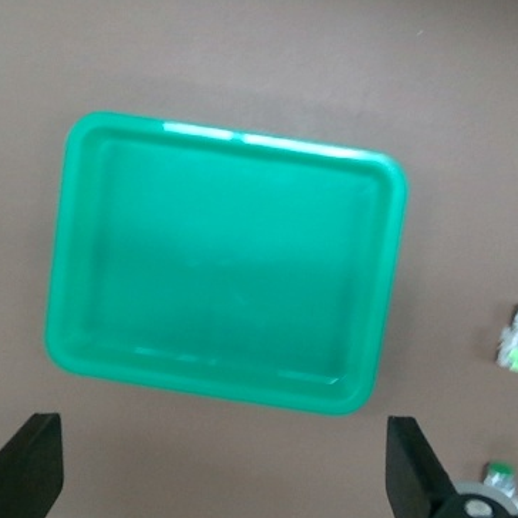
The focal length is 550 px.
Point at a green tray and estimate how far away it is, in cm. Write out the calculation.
Pixel: (225, 256)
Edges: (56, 237), (390, 289)
Apparent size = sqrt((390 - 56)**2 + (289 - 237)**2) = 338 px
Actual size ~ 33.0 cm
Depth = focal length * actual size / apparent size = 550 * 33.0 / 338 = 53.7 cm
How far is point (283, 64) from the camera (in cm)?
54.4
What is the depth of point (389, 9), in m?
0.534
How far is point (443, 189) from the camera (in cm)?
55.5
